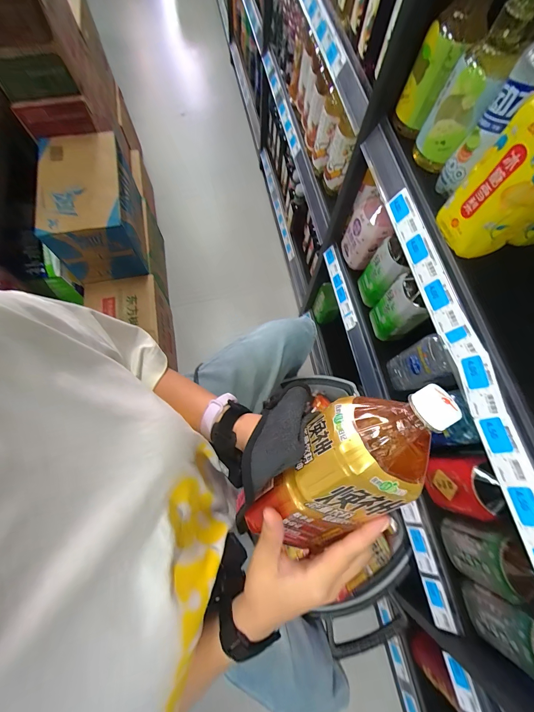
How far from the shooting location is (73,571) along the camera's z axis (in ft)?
0.542

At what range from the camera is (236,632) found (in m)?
0.262

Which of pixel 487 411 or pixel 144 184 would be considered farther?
pixel 144 184

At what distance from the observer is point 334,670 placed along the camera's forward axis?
546 millimetres

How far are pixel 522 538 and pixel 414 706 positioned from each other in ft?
2.855

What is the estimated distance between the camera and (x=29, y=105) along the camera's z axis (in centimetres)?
74.9

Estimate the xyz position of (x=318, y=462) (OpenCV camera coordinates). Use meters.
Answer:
(0.041, 0.084, 0.226)

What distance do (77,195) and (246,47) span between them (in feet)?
4.405

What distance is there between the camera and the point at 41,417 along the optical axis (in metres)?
0.181

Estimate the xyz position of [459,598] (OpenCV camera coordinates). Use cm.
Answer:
(36.2, 45.7, 54.0)

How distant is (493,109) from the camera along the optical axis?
1.114 feet

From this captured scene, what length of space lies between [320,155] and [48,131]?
31.04 inches

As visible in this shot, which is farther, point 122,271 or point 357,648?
point 122,271

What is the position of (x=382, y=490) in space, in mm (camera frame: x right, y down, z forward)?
(86, 99, 213)

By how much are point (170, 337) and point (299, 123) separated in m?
0.820

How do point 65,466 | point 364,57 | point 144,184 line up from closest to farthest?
point 65,466 < point 364,57 < point 144,184

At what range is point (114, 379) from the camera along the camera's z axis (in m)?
0.247

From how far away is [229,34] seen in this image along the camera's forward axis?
1568 millimetres

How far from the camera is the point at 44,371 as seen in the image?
0.193 metres

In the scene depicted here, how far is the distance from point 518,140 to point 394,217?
0.583ft

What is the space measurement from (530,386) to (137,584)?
0.659m

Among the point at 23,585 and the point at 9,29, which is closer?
the point at 23,585

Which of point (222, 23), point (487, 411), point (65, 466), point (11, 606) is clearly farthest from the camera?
point (222, 23)
